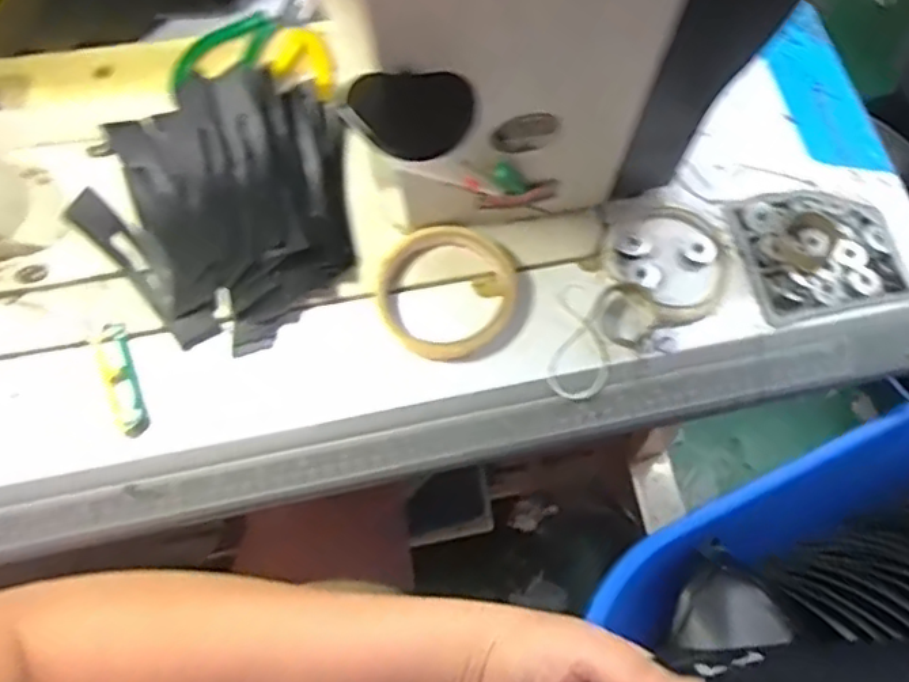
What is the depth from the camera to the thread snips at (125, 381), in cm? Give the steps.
Opposite edges: (105, 325), (136, 437)
Physical span parallel to the image plane ~ 7.3 cm
Span in the image = sqrt((136 - 105)**2 + (437 - 325)**2) = 116 px
Focal length ~ 790 px
Depth = focal length * physical span / span in the image = 790 * 7.3 / 116 = 49.7 cm
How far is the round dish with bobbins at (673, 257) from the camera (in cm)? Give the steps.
Opposite edges: (602, 261), (729, 261)
Physical span parallel to the image plane ~ 8.9 cm
Span in the image = 729 - 602 = 127 px
Depth = focal length * physical span / span in the image = 790 * 8.9 / 127 = 55.4 cm
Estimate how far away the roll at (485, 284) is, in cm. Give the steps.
Opposite edges: (373, 293), (520, 293)
Physical span parallel to the image plane ~ 9.8 cm
Span in the image = 520 - 373 = 147 px
Depth = focal length * physical span / span in the image = 790 * 9.8 / 147 = 52.7 cm
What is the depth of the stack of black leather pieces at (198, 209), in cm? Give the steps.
Opposite edges: (106, 125), (286, 323)
Physical span parallel to the image plane ~ 18.1 cm
Span in the image = sqrt((286 - 106)**2 + (323 - 125)**2) = 268 px
Depth = focal length * physical span / span in the image = 790 * 18.1 / 268 = 53.4 cm
